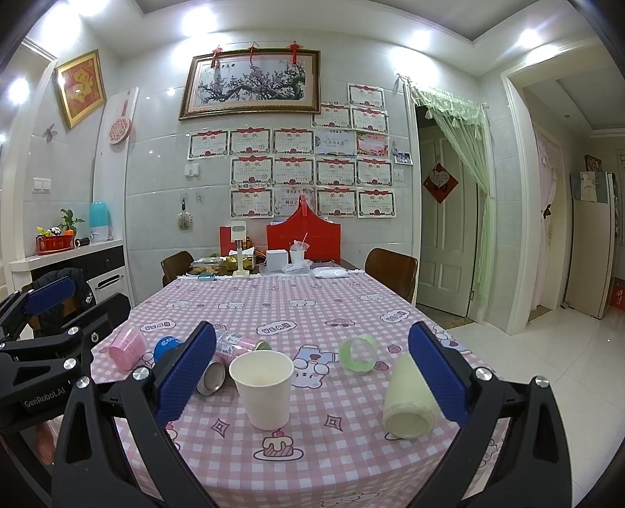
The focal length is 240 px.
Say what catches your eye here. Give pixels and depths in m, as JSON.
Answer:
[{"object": "green tape roll", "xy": [358, 354], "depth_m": 0.418}, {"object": "pale green cup", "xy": [408, 395], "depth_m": 0.211}, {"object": "pink cup", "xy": [127, 348], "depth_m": 0.306}]

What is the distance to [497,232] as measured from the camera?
5.647 feet

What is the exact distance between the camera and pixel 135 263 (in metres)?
1.395

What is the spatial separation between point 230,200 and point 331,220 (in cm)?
66.1

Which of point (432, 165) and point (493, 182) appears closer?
point (493, 182)

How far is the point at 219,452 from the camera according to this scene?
0.620 feet

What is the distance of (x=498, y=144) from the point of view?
60.40 inches

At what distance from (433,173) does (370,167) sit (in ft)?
3.735

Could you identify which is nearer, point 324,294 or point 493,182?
point 324,294

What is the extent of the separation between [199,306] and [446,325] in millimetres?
2139

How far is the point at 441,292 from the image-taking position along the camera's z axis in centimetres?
227.1

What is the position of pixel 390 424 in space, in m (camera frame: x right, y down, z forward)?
(0.089, 0.190, 0.212)

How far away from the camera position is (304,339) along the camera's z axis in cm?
48.0

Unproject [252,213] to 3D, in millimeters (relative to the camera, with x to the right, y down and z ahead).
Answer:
(-367, -261, 1468)

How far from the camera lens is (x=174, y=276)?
3.211 feet

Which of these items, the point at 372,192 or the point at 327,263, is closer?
the point at 327,263

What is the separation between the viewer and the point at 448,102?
148.5 centimetres

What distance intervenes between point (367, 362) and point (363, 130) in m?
1.536
